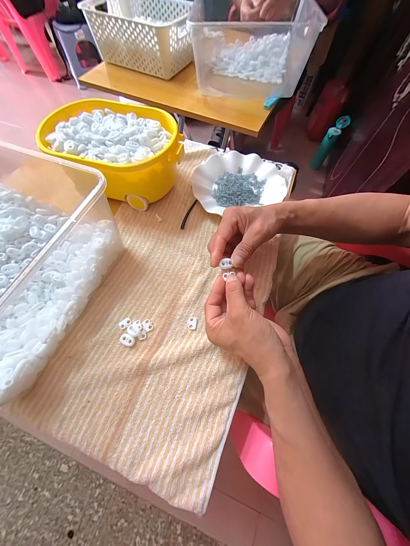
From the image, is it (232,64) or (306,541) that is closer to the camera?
(306,541)

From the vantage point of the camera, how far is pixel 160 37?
1.694 ft

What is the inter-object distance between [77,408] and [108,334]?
97 millimetres

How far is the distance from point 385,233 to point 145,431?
1.542ft

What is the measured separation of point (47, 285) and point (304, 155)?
1504 mm

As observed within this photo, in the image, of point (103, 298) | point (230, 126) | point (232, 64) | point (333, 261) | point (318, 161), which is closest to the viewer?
point (103, 298)

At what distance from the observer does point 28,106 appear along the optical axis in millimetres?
1595

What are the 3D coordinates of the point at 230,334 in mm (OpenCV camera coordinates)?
(30, 72, 228)

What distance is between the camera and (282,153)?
126.8 cm

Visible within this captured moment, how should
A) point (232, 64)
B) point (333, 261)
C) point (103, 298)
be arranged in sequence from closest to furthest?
point (103, 298) → point (333, 261) → point (232, 64)

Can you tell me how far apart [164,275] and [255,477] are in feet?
0.970

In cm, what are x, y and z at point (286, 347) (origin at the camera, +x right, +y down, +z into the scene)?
(9.5, 8.6, 22.5)

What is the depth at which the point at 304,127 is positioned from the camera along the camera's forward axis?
1.490 meters

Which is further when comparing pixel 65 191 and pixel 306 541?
pixel 65 191

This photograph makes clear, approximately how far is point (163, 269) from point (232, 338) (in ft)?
0.578

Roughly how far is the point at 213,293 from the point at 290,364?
120mm

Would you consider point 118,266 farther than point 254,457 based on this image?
Yes

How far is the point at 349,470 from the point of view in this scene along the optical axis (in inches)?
8.19

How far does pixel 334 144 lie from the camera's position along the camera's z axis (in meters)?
1.066

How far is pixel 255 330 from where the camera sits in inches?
8.33

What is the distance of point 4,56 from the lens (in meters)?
1.646

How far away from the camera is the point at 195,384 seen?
10.54 inches

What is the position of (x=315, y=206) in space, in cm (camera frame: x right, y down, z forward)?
(17.6, -10.7, 30.8)
